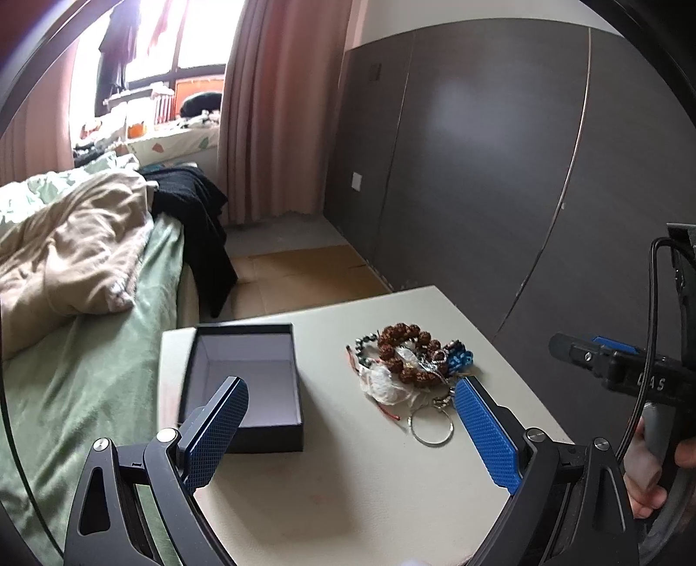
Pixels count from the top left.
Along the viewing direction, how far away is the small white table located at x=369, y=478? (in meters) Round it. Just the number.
0.21
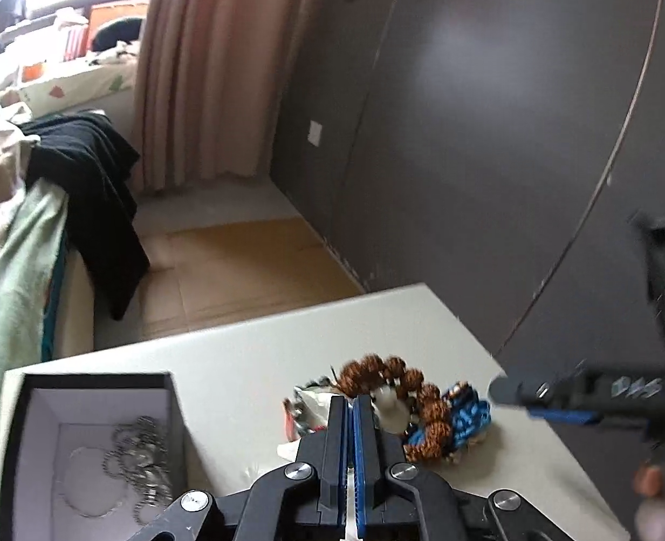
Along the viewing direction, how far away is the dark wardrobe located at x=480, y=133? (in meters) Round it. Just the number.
0.63
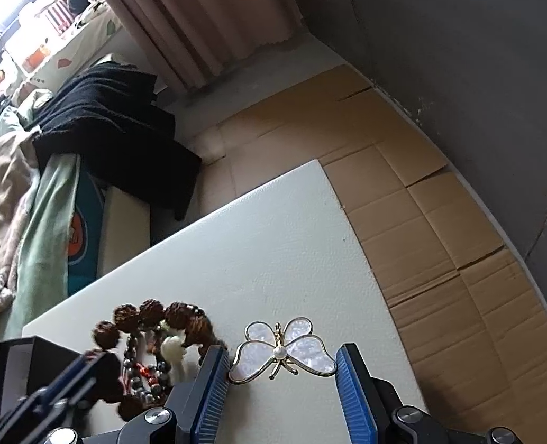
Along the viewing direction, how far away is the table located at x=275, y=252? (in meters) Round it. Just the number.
0.23
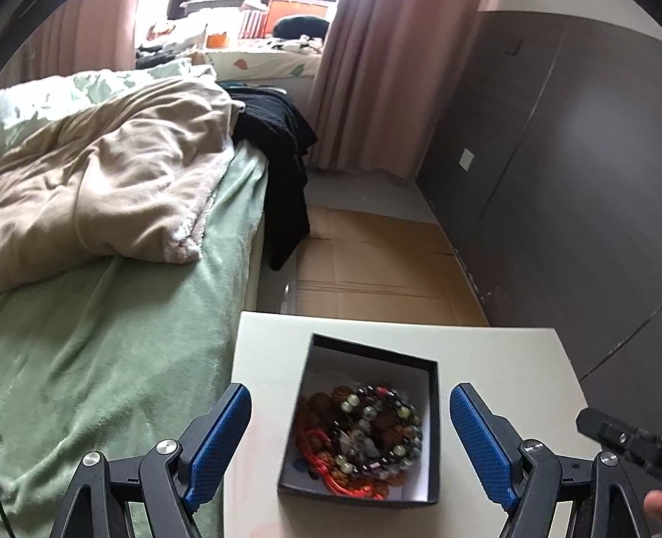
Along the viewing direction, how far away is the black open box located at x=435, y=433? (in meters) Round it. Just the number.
0.17
